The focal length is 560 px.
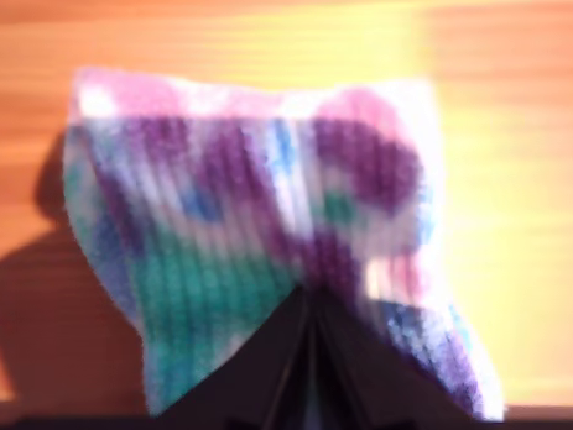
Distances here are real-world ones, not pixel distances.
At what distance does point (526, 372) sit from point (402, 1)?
9.7cm

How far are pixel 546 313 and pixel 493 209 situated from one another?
0.028 meters

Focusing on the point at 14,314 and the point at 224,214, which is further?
the point at 14,314

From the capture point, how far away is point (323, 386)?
11.2 cm

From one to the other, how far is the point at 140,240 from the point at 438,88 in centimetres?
8.1

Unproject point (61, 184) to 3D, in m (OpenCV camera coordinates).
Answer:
(-0.057, -0.008, 0.145)

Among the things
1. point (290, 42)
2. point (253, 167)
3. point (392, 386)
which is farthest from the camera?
point (290, 42)

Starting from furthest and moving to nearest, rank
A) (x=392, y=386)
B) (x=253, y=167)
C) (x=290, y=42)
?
(x=290, y=42) → (x=253, y=167) → (x=392, y=386)

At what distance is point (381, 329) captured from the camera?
12.3cm

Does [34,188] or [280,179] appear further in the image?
[34,188]

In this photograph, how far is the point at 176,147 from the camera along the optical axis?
0.404 feet

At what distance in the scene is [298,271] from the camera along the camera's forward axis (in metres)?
0.126

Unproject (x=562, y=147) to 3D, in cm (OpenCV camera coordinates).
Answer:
(6.8, -1.7, 13.7)

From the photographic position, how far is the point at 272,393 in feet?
0.284

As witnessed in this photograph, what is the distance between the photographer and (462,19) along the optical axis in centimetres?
13.9

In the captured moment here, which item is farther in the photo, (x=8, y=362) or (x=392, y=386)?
(x=8, y=362)

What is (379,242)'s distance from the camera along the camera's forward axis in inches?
4.76

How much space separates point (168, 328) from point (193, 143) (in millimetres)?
43

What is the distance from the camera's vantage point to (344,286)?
0.123 m

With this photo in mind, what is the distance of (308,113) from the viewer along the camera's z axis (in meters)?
0.118

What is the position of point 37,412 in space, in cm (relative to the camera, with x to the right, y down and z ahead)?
(-6.2, 4.9, 14.5)

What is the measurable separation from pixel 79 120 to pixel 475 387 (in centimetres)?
10.3
